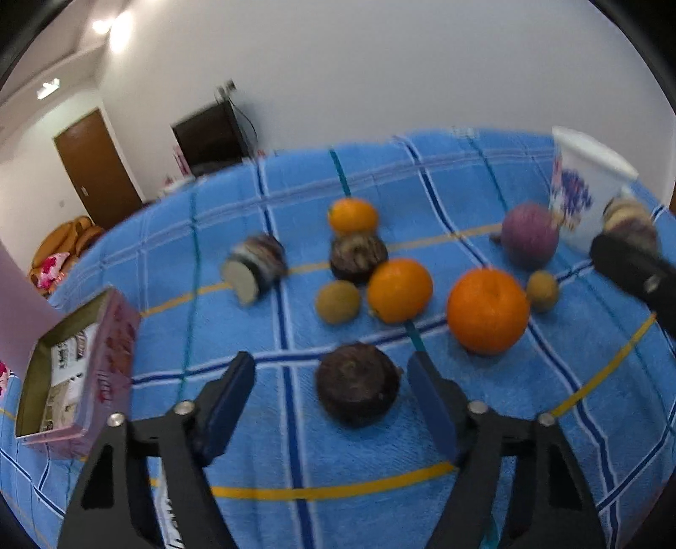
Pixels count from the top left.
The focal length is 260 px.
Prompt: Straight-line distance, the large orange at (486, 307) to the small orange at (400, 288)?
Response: 5.0 centimetres

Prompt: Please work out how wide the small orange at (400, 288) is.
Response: 4.1 centimetres

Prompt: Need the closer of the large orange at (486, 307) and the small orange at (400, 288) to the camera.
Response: The large orange

